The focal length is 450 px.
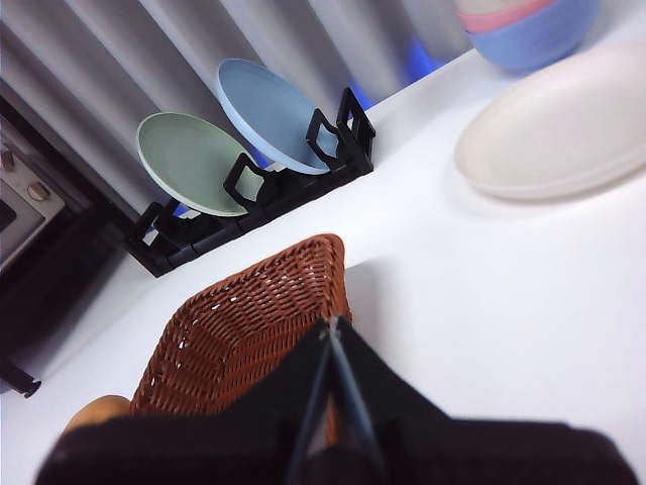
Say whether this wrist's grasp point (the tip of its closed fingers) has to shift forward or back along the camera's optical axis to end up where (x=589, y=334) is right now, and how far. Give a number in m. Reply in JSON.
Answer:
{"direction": "forward", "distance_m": 0.146}

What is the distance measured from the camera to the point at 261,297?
426 millimetres

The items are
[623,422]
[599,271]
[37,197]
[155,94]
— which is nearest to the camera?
[623,422]

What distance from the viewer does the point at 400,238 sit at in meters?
0.45

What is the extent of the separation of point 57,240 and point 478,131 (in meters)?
0.81

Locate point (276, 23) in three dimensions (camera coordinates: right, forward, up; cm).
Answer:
(-8.6, 71.7, 34.1)

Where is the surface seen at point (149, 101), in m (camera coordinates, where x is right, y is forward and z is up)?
(-0.342, 0.865, 0.264)

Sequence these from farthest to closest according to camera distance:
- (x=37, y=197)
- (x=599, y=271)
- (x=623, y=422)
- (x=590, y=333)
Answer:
(x=37, y=197), (x=599, y=271), (x=590, y=333), (x=623, y=422)

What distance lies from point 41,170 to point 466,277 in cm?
92.0

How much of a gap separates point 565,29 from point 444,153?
0.17 metres

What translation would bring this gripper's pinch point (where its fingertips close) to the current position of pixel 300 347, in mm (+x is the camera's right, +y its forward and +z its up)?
(-8, -17, 5)

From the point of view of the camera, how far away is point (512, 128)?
0.46 m

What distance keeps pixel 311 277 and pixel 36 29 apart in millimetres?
726

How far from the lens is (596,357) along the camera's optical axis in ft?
0.85

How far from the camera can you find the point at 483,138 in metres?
0.47

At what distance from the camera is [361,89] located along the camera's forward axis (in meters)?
0.79

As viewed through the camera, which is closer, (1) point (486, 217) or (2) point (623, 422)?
(2) point (623, 422)

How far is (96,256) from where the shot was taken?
1003 mm

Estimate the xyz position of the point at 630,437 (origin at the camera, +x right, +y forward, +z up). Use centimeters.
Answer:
(14.5, 22.1, -9.5)

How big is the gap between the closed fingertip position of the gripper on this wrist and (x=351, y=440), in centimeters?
3.2

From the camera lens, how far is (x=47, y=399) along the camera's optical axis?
2.065 feet

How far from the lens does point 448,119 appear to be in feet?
1.92

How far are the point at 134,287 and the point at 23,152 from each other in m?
0.41

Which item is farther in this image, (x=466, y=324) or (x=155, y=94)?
(x=155, y=94)

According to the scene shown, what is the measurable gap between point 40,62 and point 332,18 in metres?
0.54

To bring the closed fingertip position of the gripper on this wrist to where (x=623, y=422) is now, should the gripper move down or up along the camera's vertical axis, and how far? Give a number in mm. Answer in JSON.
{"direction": "down", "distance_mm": 61}

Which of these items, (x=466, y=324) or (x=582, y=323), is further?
(x=466, y=324)
